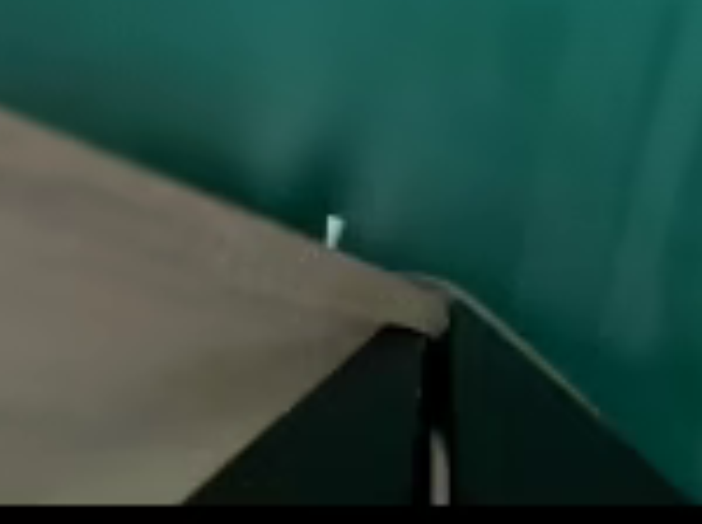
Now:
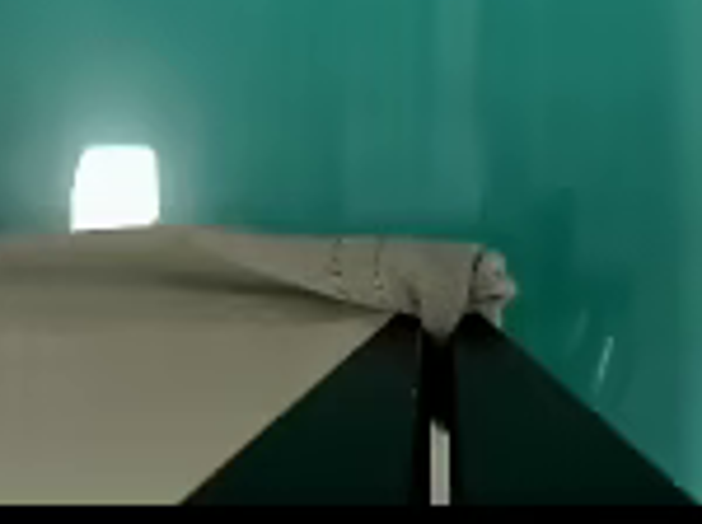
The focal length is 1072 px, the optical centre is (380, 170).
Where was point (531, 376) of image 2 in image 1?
on the gripper
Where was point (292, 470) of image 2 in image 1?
on the gripper
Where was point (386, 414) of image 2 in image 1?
on the gripper
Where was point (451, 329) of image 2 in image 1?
on the gripper
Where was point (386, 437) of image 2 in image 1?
on the gripper
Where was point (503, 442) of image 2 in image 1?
on the gripper
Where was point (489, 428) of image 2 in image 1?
on the gripper
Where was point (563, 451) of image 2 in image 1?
on the gripper
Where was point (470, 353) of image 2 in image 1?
on the gripper
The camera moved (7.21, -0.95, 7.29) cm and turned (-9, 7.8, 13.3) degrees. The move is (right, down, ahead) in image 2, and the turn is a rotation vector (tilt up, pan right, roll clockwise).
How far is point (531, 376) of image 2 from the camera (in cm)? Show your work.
Match in image 1: it moves with the camera, so can't triangulate
Estimated depth ~ 13.5 cm
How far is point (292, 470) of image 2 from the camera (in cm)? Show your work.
Match in image 1: it moves with the camera, so can't triangulate
Estimated depth ~ 10.9 cm
